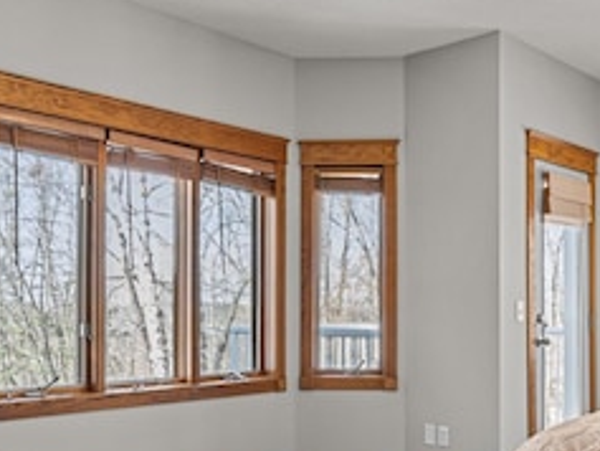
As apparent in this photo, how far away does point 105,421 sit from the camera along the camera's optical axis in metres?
3.84

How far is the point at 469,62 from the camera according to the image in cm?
482

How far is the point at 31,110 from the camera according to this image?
373 cm

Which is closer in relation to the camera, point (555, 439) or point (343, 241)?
point (555, 439)

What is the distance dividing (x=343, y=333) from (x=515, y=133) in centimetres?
159

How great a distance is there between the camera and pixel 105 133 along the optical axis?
404 cm

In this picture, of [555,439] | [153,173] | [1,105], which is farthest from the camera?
[153,173]

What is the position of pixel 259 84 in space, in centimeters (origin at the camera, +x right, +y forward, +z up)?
(-25, 491, 82)

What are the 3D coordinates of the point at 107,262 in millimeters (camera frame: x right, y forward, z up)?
(-996, 4043, -206)

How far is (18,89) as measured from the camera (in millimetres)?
3684

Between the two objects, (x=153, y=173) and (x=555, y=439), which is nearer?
(x=555, y=439)

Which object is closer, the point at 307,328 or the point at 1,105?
the point at 1,105

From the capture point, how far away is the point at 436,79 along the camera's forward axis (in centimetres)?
495

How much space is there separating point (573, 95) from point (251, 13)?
2315mm

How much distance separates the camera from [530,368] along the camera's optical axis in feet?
15.3

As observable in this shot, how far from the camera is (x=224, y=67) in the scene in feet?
15.5

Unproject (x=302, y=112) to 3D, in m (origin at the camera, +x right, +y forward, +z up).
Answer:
(0.01, 5.11, 0.69)

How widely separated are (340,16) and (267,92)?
0.74 m

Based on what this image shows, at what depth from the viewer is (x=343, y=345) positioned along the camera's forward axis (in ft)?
16.1

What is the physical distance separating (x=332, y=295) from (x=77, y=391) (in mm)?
1783

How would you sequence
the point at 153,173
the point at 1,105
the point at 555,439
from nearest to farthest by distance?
the point at 555,439 < the point at 1,105 < the point at 153,173

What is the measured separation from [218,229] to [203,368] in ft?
2.72

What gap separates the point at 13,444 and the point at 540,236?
3.35 meters
